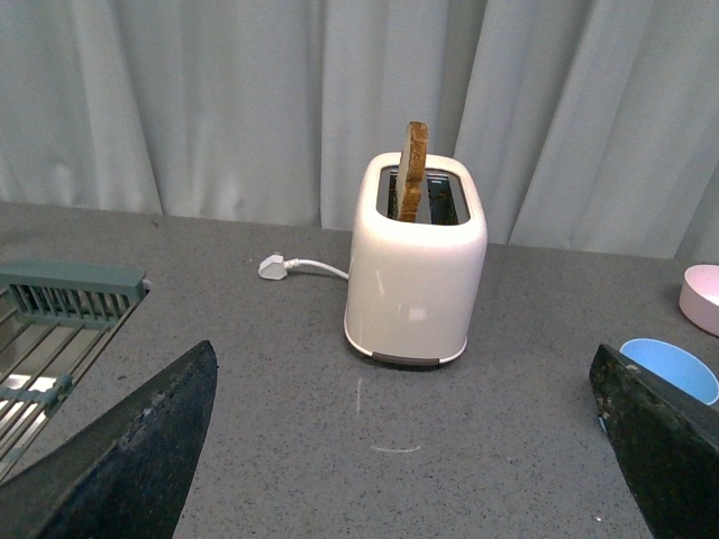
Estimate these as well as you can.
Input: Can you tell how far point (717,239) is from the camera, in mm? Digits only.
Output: 701
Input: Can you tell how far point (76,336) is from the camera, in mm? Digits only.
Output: 563
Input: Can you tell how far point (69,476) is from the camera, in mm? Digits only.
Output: 61
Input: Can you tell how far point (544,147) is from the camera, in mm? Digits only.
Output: 618
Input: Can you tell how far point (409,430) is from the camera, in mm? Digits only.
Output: 420
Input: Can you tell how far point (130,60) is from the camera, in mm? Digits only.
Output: 617
